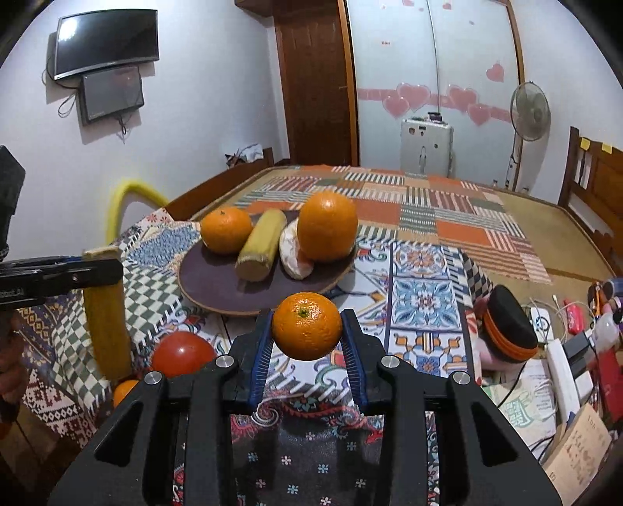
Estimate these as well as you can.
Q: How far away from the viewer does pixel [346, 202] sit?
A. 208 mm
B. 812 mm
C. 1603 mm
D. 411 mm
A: A
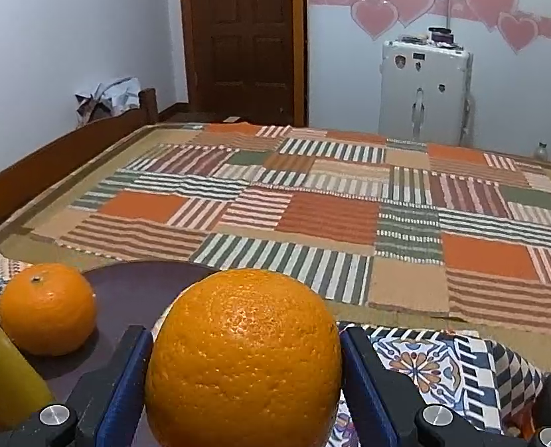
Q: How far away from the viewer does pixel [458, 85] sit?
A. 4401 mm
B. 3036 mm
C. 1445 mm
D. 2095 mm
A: C
